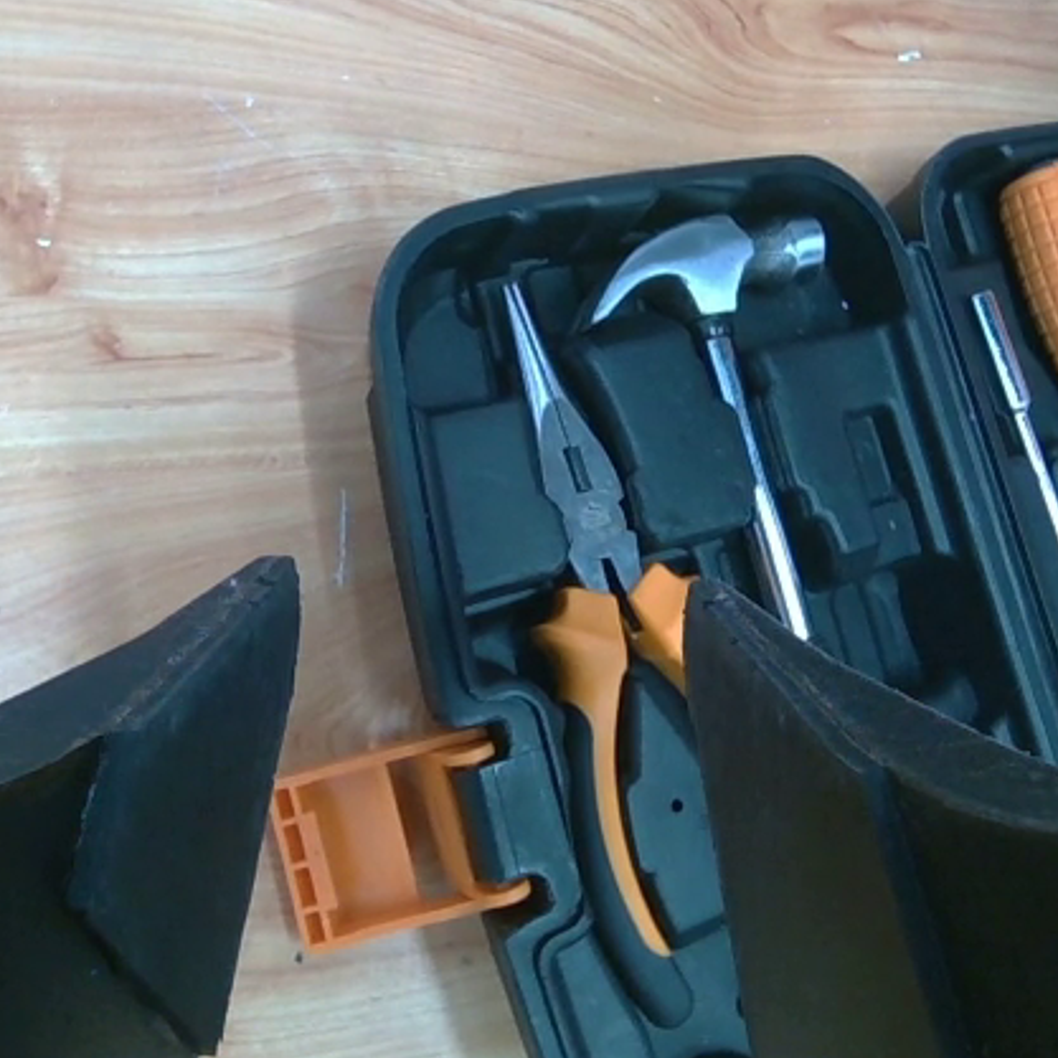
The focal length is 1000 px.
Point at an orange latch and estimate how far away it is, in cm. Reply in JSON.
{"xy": [366, 828], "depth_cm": 20.9}
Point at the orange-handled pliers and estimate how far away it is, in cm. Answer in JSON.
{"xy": [620, 607], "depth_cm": 22.0}
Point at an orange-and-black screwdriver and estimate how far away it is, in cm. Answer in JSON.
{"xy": [1054, 219], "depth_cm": 27.9}
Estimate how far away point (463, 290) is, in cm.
23.7
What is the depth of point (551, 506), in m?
0.216
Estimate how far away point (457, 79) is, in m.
0.258
